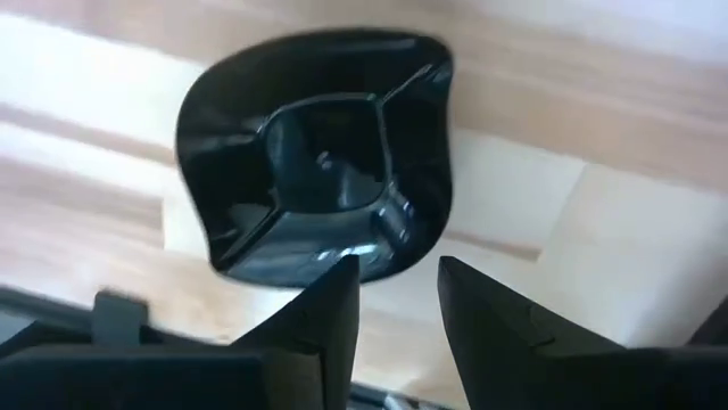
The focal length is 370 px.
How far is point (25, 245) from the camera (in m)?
0.196
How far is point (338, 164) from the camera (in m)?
0.123
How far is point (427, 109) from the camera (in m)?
0.118
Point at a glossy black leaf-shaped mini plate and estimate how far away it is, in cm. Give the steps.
Pixel: (314, 157)
Edge pixels: (178, 158), (448, 158)
Size in pixels = 448 - 178 = 270 px
Real size ~ 9.3 cm
Distance = focal length * real size / size in pixels = 370 * 9.3 / 270 = 12.7 cm
